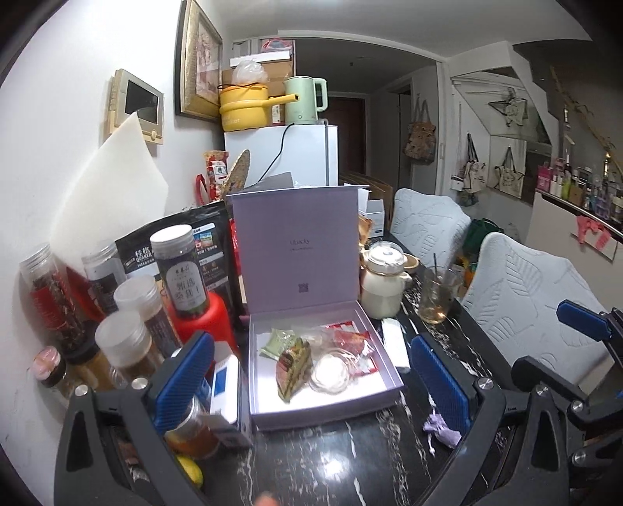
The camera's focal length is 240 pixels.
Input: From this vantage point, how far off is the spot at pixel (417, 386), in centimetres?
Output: roughly 34.6 cm
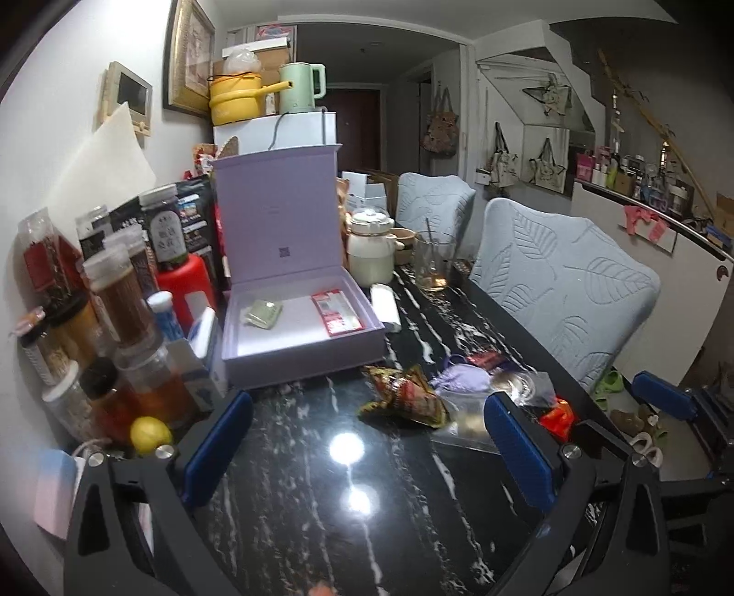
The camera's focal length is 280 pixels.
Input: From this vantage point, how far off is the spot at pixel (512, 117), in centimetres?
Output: roughly 167.2 cm
